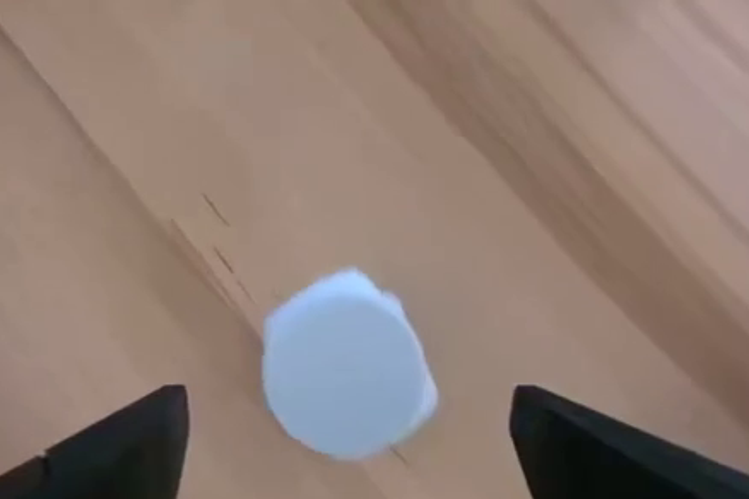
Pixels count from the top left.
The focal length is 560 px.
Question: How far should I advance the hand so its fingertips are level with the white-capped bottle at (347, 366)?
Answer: Approx. 0.029 m.

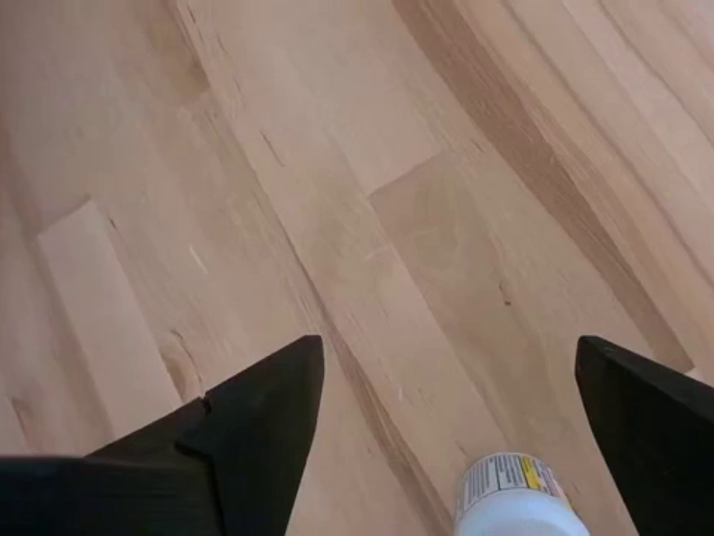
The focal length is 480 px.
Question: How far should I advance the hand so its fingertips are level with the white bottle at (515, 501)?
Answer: Approx. 0.031 m.

